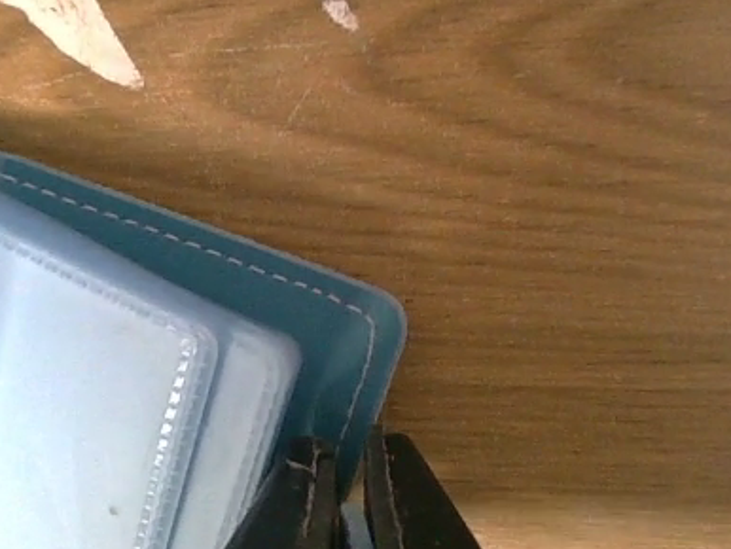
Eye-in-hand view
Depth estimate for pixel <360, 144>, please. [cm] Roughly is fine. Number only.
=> 9
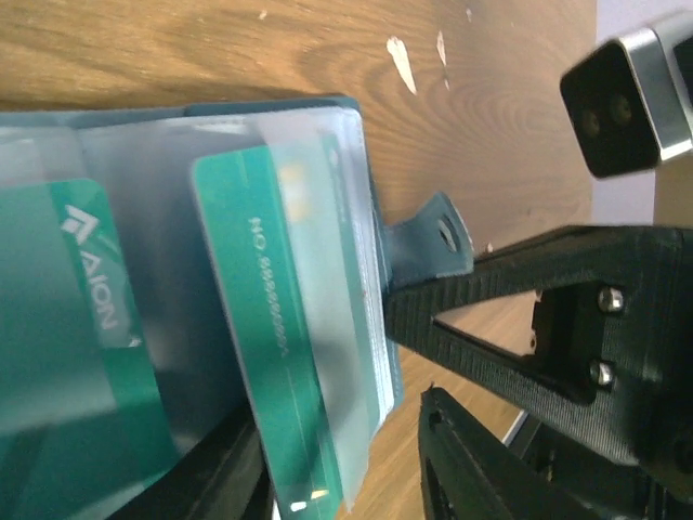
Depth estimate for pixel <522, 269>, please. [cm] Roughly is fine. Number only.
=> 12
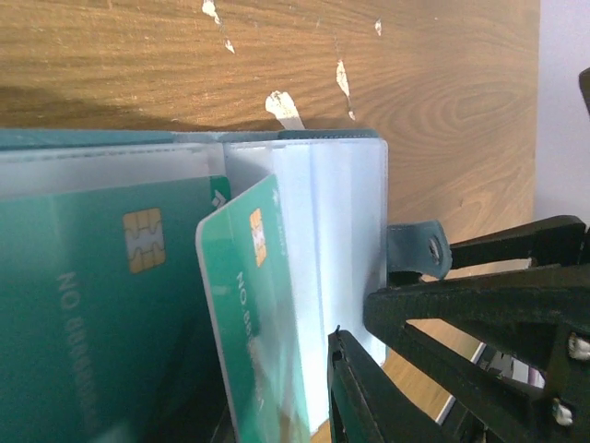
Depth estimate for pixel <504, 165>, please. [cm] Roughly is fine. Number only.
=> 32
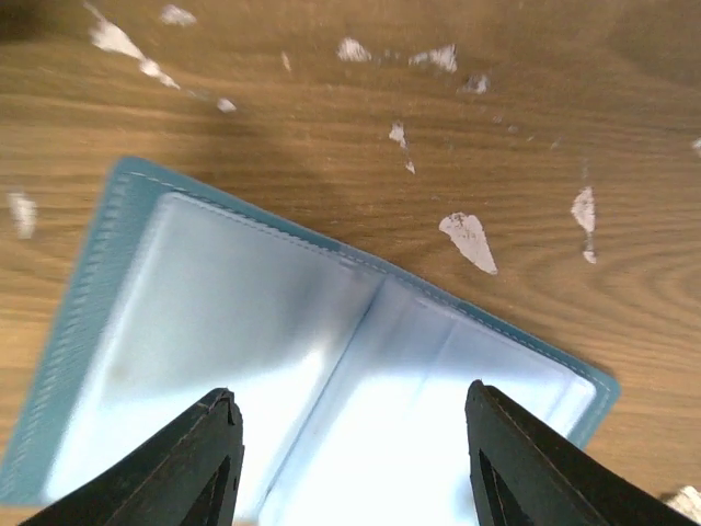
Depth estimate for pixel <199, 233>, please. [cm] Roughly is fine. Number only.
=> 12
